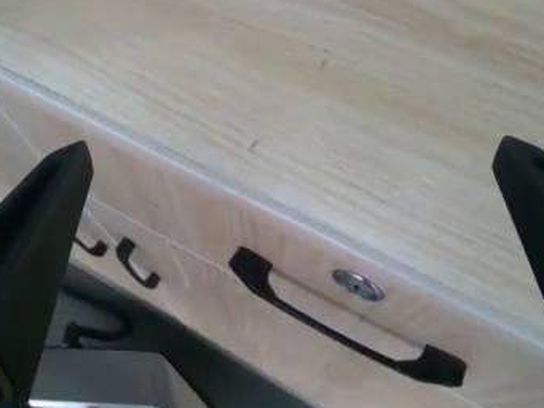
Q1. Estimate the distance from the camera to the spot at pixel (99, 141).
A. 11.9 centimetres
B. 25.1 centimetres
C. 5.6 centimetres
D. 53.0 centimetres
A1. B

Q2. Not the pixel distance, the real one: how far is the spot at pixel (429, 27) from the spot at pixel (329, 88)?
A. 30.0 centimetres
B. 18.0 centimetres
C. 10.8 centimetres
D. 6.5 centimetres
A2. D

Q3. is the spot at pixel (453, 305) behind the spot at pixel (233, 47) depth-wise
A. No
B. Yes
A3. A

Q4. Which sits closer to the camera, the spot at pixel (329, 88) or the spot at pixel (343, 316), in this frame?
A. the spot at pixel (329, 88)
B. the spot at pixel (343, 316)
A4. A

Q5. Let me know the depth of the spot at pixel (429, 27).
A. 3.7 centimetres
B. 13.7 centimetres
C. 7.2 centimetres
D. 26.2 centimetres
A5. D

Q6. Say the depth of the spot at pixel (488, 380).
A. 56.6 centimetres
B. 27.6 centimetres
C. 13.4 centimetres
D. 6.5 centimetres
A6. B

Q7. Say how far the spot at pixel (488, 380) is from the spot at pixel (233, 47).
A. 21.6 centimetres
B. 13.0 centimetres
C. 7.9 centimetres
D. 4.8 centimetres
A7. A

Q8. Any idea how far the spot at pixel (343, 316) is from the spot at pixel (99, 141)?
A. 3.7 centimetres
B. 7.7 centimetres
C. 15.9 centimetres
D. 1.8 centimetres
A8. C

